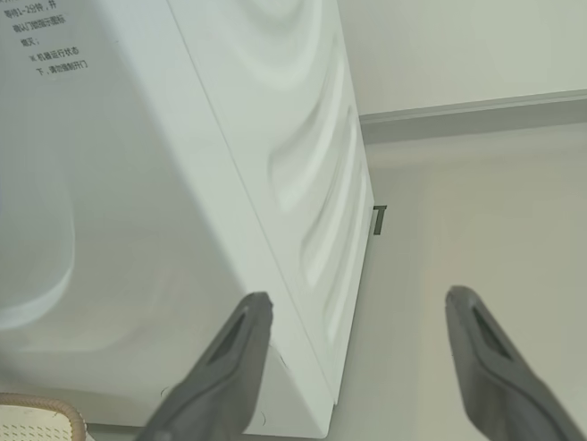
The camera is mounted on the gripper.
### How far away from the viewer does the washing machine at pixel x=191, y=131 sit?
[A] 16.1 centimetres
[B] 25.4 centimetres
[B]

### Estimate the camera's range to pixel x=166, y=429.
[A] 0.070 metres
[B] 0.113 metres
[A]

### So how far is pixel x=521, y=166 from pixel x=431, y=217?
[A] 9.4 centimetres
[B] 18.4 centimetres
[B]

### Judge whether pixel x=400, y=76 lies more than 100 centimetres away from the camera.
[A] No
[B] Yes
[A]

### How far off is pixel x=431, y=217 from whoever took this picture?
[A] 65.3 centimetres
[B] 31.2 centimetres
[A]

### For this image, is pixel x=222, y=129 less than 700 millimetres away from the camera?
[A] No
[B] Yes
[B]

